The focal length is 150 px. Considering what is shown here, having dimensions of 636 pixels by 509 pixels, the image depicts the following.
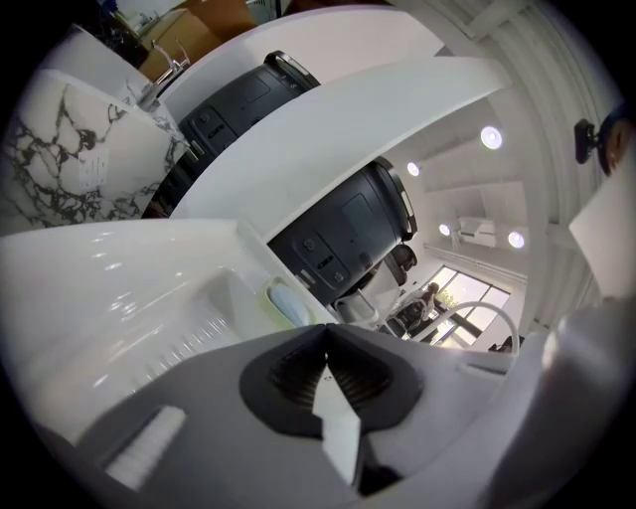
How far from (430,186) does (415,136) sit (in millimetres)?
1939

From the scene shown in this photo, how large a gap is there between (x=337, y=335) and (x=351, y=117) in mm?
390

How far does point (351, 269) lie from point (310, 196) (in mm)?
506

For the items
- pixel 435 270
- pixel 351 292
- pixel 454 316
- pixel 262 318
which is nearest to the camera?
pixel 262 318

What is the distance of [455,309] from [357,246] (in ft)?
1.53

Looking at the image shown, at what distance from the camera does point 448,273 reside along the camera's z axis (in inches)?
209.59

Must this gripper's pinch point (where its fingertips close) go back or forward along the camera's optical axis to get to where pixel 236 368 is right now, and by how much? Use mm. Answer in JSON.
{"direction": "back", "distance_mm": 59}

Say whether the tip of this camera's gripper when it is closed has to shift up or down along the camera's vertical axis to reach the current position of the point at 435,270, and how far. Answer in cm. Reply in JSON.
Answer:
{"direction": "down", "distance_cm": 77.1}

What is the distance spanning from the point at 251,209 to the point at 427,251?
7606 mm

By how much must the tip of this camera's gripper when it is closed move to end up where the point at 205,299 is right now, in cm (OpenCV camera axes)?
(-16.2, 0.9, 5.5)

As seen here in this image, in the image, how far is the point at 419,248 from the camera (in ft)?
19.37

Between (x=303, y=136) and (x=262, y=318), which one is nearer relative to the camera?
(x=262, y=318)

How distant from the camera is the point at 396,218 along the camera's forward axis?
0.68 meters

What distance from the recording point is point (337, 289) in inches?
30.11

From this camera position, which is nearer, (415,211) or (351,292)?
(351,292)

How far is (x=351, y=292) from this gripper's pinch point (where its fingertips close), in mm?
1032

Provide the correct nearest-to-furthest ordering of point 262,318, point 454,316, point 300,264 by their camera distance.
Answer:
point 262,318, point 300,264, point 454,316

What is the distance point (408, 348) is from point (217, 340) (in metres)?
0.20

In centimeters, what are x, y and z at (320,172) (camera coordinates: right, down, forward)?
(-0.1, -16.5, 28.5)

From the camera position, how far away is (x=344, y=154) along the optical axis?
279 mm

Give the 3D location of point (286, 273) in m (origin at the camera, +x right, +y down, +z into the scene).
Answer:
(-0.070, 0.043, 0.296)

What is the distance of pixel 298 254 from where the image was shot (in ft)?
2.05

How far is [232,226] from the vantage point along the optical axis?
0.24 m

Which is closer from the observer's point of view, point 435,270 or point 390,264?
point 390,264

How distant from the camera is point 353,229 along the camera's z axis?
0.64 m

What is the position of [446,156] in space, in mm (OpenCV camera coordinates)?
(4067, -3127, 3483)

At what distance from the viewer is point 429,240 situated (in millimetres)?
5758
